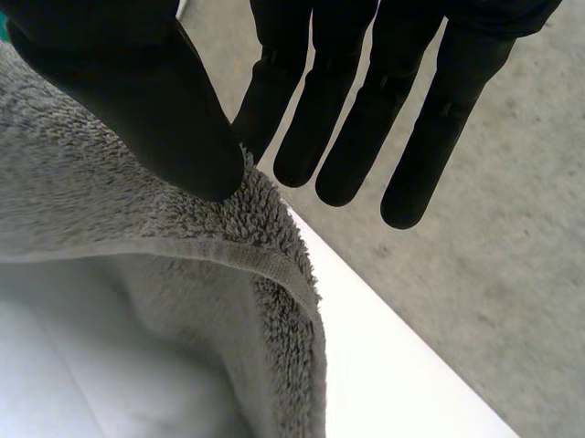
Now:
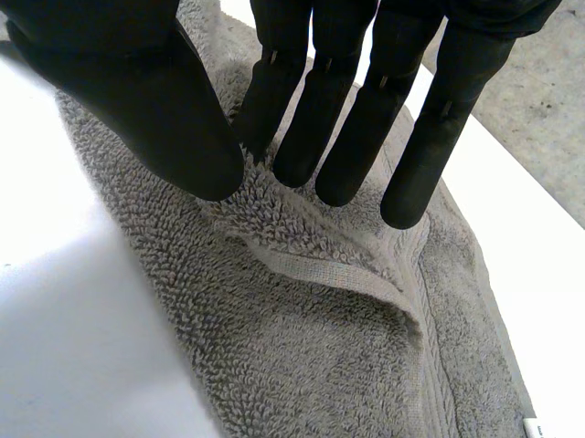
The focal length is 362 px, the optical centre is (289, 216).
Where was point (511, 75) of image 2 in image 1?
[358, 226]
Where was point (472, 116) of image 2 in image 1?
[337, 256]
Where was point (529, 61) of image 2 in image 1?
[367, 218]
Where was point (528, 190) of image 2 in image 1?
[373, 315]
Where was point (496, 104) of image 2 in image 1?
[353, 247]
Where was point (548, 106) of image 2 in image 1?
[385, 249]
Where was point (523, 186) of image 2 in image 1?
[368, 312]
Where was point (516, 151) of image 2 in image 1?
[371, 281]
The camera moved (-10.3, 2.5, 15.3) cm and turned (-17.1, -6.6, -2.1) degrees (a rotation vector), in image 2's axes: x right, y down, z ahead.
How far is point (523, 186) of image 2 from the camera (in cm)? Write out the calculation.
In image 1: (368, 312)
Lens distortion: small
With the camera's turn undone = (368, 312) rotated by (17.1, 6.6, 2.1) degrees = (408, 207)
Disparity in x = 408 − 523 = -115 px
Pixels from centre = 408 − 289 = 119 px
Depth = (focal length × move right − pixels from centre × move ahead) ÷ disparity = (362 × (-10.3) − 119 × 15.3) ÷ (-115) = (-3728.6 − 1820.7) ÷ (-115) = -5549.3 ÷ (-115) = 48.3 cm
